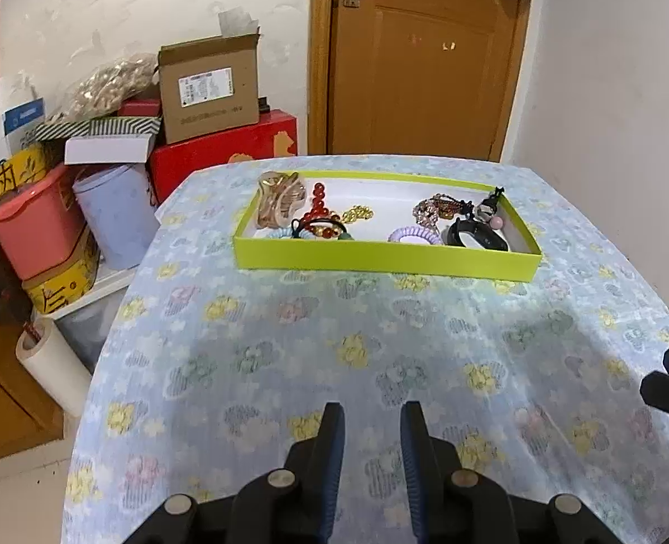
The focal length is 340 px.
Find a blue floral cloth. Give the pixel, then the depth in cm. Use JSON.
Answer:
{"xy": [375, 342], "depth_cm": 23.6}

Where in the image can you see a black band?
(476,235)

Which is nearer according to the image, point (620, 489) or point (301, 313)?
point (620, 489)

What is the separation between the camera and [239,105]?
0.780 m

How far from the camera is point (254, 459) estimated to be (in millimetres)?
168

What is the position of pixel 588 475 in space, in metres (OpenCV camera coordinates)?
(0.159, 0.123, 0.142)

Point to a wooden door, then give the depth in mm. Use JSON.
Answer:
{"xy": [420, 52], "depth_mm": 978}

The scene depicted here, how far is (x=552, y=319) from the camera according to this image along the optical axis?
0.825ft

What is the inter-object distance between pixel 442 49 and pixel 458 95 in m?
0.207

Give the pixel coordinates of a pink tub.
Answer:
(34, 224)

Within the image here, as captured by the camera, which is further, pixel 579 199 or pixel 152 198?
pixel 579 199

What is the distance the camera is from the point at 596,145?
3.246 ft

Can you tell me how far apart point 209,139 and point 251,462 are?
0.801m

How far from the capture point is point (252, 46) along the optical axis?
2.281ft

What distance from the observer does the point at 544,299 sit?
272mm

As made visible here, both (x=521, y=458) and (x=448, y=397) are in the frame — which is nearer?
(x=521, y=458)

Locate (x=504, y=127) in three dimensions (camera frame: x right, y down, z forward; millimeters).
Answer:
(739, -687, 1320)

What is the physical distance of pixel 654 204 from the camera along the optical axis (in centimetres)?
80.9

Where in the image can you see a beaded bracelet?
(440,206)

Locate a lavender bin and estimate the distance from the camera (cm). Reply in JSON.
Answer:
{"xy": [115, 218], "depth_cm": 68.0}

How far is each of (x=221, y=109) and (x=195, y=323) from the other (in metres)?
0.705

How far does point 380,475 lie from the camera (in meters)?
0.160

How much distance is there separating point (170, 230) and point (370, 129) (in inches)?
35.84
